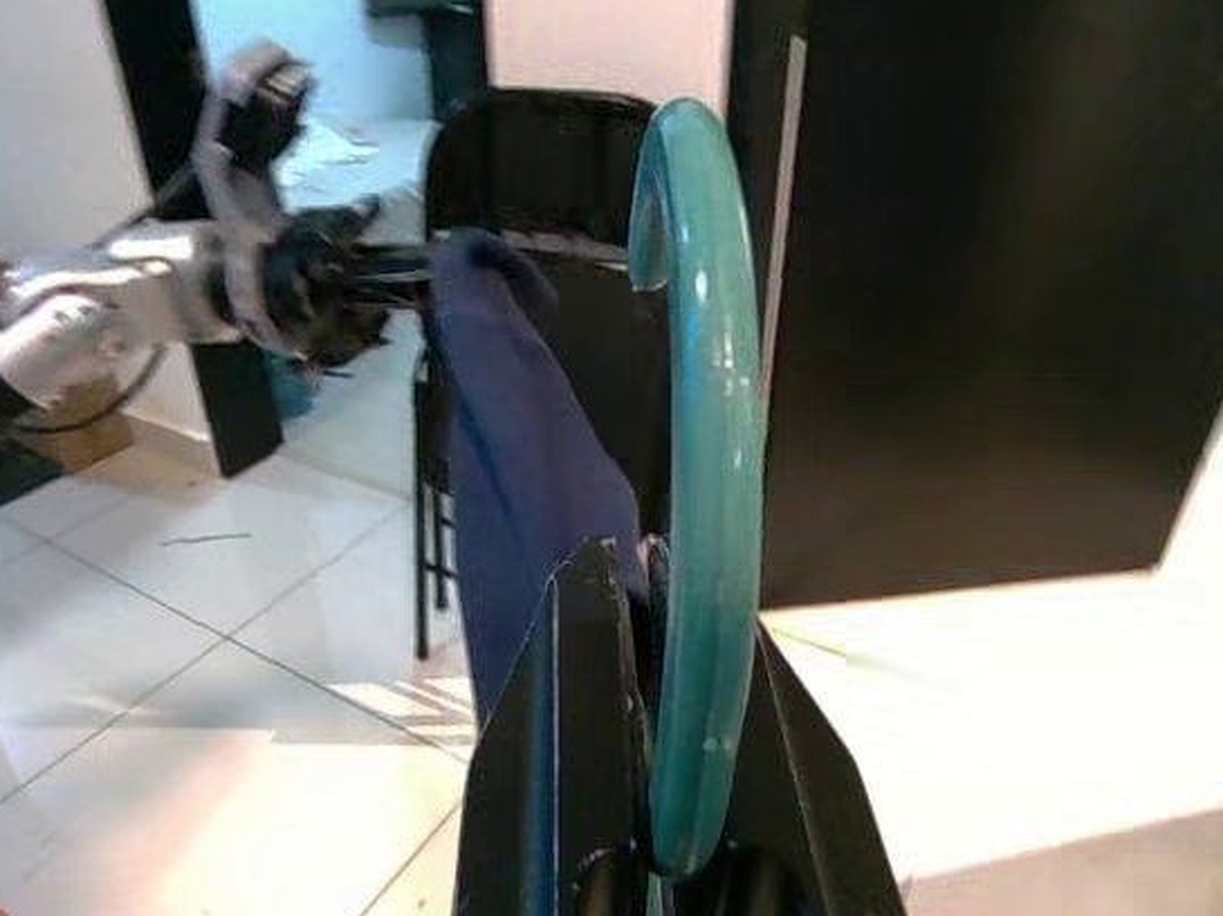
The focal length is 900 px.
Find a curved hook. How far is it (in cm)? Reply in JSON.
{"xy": [690, 227], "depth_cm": 6.7}
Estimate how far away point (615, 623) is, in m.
0.083
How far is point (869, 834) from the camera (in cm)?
6.8
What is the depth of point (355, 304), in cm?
45.0
